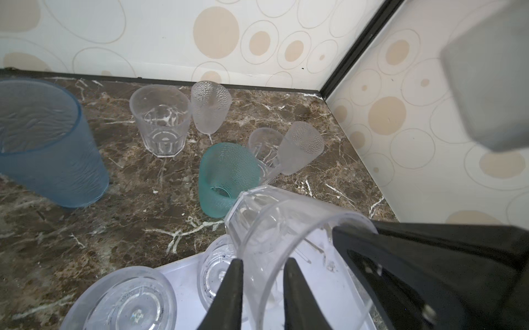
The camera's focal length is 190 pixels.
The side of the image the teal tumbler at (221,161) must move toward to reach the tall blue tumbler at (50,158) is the left.
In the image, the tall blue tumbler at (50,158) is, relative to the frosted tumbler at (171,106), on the left.
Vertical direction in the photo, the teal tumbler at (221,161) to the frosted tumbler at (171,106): up.
